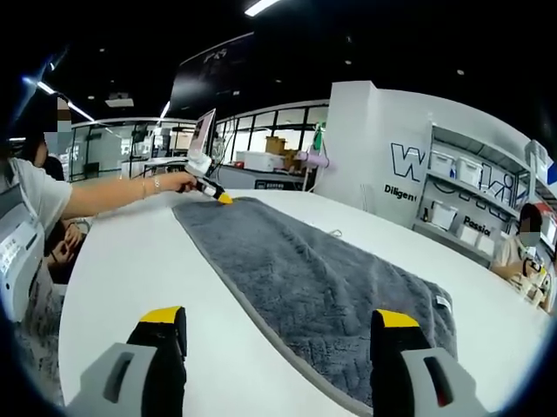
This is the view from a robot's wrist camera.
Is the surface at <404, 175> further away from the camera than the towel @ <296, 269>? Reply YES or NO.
YES
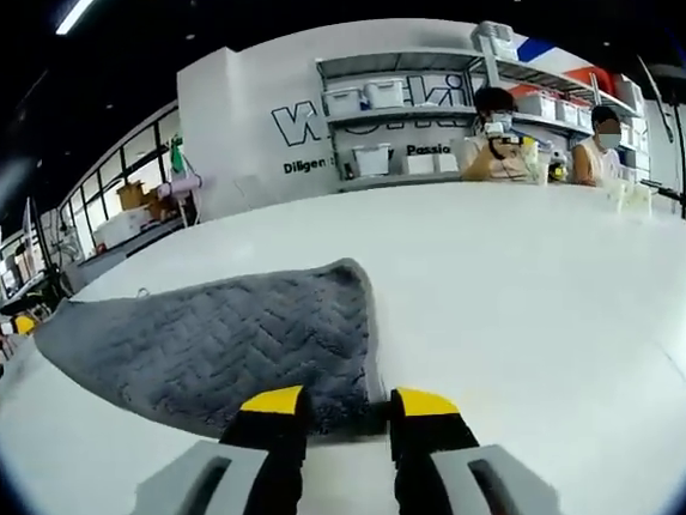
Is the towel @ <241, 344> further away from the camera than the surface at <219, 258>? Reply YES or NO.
NO
